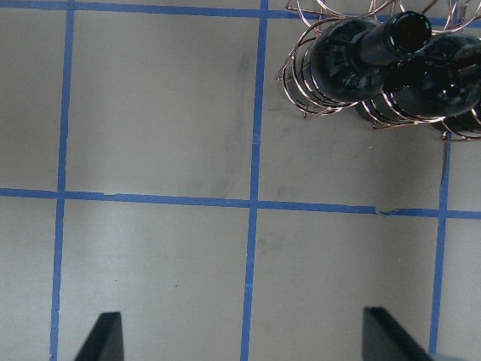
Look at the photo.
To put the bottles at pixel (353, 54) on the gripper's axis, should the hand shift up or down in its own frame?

In the tool frame, the vertical direction toward the bottles at pixel (353, 54) is up.

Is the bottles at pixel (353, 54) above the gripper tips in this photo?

Yes.

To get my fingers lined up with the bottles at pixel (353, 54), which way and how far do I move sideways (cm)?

9.8 centimeters right to line up with the bottles at pixel (353, 54).

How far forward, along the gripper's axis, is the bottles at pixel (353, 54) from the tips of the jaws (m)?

Roughly 0.155 meters.

